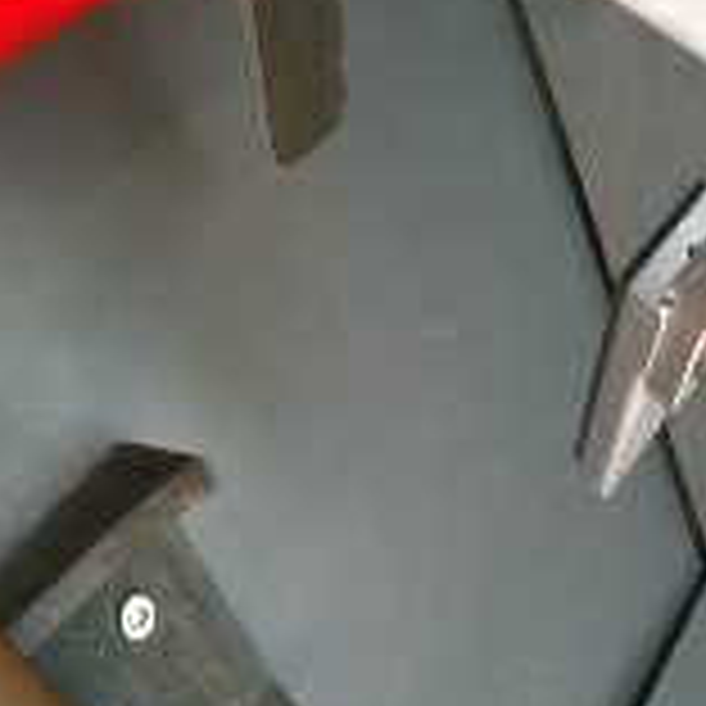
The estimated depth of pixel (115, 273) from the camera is 220mm.
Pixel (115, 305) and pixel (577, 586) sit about 220mm from each other.
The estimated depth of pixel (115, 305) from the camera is 219mm.
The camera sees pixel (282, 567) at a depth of 243mm.
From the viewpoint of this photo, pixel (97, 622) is 206mm away.
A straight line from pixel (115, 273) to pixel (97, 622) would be 77mm long.
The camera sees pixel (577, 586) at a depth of 317mm.
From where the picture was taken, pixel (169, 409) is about 226mm away.
